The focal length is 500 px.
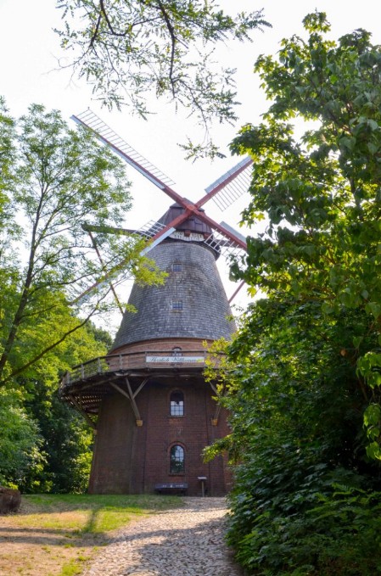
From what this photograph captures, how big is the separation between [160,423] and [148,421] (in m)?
0.51

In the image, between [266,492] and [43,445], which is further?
[43,445]

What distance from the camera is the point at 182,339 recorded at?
20453mm

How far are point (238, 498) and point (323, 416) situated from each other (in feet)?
8.31

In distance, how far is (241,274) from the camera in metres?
4.98

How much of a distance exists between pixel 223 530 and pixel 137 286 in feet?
49.0

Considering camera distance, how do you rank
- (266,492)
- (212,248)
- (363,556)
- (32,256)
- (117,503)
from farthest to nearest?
(212,248)
(117,503)
(32,256)
(266,492)
(363,556)

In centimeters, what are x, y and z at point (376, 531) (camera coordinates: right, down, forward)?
(162, 213, 433)

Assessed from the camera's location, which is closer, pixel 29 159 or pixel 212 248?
pixel 29 159

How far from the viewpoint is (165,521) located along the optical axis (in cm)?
1168

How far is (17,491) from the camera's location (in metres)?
12.9

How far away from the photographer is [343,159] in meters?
3.94

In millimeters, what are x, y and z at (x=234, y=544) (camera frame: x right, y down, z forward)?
(657, 3817, 7387)

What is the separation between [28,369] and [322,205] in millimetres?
8636

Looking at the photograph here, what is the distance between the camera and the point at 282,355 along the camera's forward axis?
7.01m

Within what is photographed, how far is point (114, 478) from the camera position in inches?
763

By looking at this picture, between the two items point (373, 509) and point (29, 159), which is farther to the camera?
point (29, 159)

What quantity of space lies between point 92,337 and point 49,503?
575 centimetres

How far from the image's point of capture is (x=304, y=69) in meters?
4.80

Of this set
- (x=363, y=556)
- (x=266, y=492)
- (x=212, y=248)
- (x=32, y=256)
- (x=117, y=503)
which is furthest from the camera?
(x=212, y=248)

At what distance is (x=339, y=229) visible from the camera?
4.08 m

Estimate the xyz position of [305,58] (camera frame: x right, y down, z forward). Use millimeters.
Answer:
(1304, -2617, 5645)

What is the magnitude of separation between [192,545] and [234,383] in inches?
112
